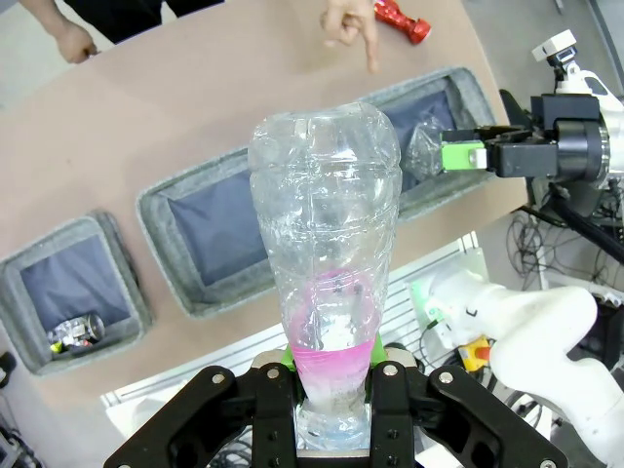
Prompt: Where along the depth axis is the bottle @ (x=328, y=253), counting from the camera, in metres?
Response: 0.097

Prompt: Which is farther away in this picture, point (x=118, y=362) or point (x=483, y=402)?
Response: point (x=118, y=362)

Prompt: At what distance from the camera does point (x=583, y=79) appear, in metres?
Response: 0.248

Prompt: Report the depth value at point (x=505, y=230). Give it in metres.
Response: 1.806

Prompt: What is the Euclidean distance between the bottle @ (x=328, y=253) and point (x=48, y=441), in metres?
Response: 2.293

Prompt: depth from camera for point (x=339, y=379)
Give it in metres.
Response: 0.109

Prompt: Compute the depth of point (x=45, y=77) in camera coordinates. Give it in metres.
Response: 1.152

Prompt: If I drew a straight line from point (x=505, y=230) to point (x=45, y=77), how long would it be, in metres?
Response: 2.503

